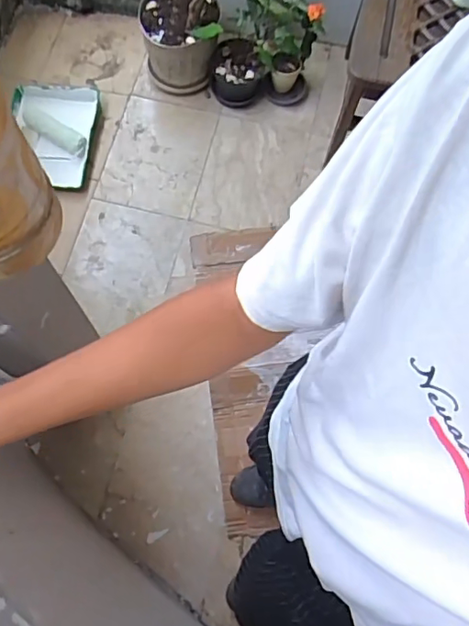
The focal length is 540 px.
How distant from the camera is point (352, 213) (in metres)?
0.299

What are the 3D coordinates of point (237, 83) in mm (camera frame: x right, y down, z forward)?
(6, -713, 1686)

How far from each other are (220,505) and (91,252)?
2.651ft

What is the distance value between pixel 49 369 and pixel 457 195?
300mm

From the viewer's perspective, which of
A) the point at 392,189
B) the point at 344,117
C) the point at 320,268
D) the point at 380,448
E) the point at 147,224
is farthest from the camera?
the point at 147,224

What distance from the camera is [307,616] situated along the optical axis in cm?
66.5

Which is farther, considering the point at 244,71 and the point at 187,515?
the point at 244,71

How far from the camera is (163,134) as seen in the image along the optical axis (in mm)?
1750

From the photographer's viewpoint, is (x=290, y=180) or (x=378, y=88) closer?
(x=378, y=88)

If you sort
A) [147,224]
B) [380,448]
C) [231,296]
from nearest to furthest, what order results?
[380,448], [231,296], [147,224]

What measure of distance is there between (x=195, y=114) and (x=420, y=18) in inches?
29.36

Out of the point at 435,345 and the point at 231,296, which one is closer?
the point at 435,345

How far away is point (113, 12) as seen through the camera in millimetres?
1895

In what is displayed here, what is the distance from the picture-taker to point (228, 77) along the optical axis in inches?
65.87

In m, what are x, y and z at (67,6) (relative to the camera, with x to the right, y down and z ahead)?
(-0.605, -1.102, 1.937)

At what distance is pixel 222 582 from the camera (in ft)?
4.300

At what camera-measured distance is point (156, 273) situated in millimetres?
1584

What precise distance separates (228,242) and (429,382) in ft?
4.254

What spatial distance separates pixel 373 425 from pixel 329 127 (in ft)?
4.973

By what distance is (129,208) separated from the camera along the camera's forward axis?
5.403ft

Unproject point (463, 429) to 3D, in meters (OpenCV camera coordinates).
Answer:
(0.118, 0.061, 0.285)

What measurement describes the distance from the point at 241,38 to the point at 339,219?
5.335ft

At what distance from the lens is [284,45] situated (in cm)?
158.0
